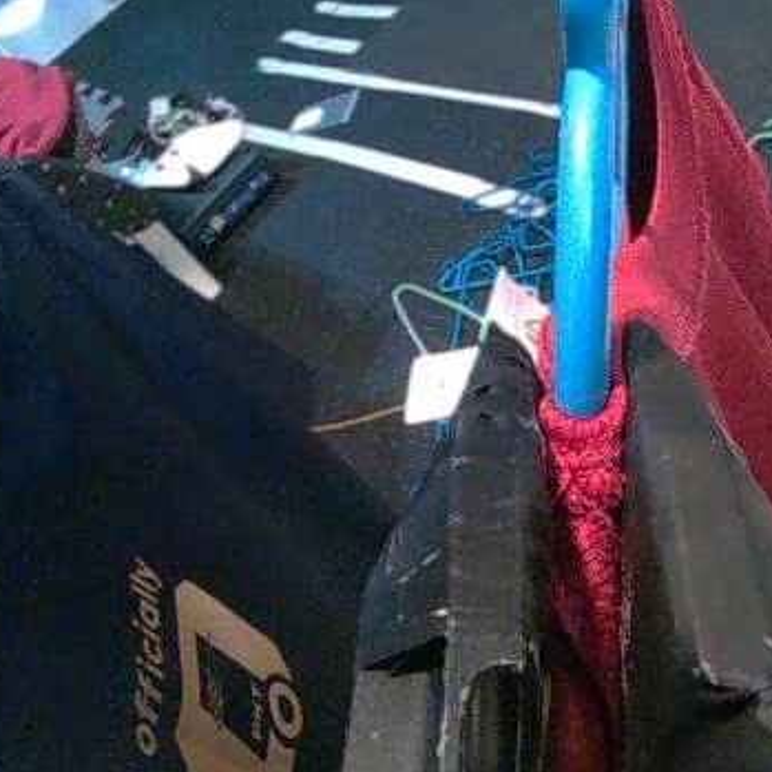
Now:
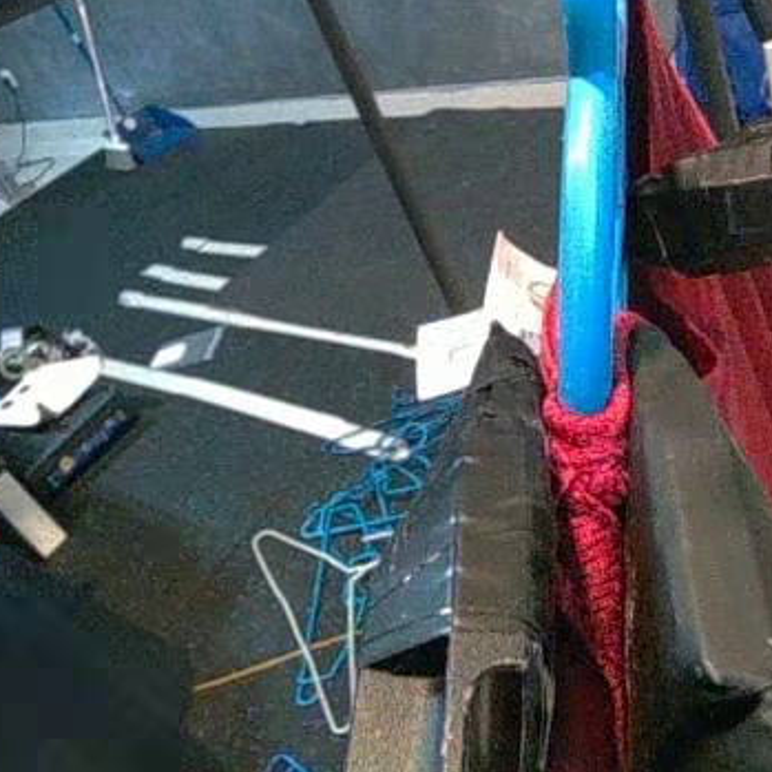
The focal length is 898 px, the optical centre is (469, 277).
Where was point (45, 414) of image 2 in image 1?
[194, 175]
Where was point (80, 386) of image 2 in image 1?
[225, 148]
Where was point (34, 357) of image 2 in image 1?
[181, 123]
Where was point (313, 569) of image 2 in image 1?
[451, 320]
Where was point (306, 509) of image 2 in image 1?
[443, 265]
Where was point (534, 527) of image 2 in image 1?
on the gripper
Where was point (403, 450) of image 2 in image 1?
[541, 207]
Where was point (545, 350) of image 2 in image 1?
on the gripper
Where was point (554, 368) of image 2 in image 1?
on the gripper
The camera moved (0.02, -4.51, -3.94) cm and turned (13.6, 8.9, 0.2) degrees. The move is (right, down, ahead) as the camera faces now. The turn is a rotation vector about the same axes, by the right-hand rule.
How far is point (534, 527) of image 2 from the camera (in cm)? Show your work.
Same point in image 1: it moves with the camera, so can't triangulate
Depth ≈ 6.8 cm
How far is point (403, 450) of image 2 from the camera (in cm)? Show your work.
Same point in image 1: (541, 207)
Lens distortion: small
With the camera's turn undone = (541, 207) rotated by (-13.6, -8.9, -0.2) degrees = (401, 422)
Disparity in y = 422 - 450 = -28 px
Pixels from centre = 422 - 277 = 145 px
Depth = (focal length × move down - pixels from centre × move ahead) / disparity = (898 × (-4.51) - 145 × (-3.94)) / (-28) = (-4049.98 - (-571.3)) / (-28) = -3478.68 / (-28) = 124.2 cm
